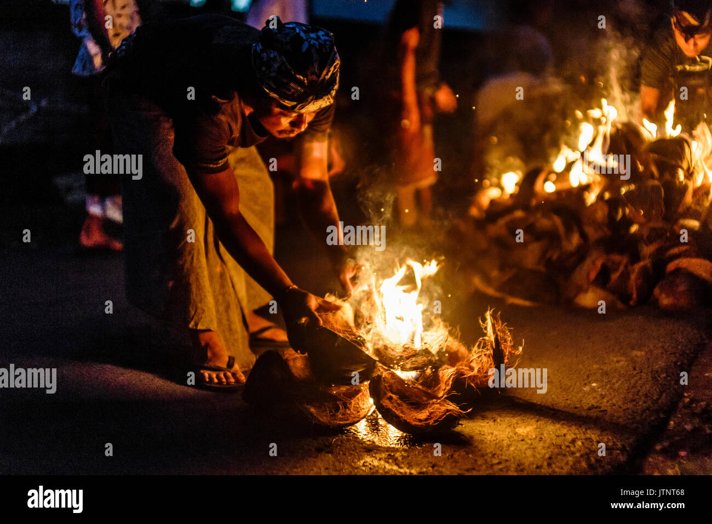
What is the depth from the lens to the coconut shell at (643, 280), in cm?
452.3
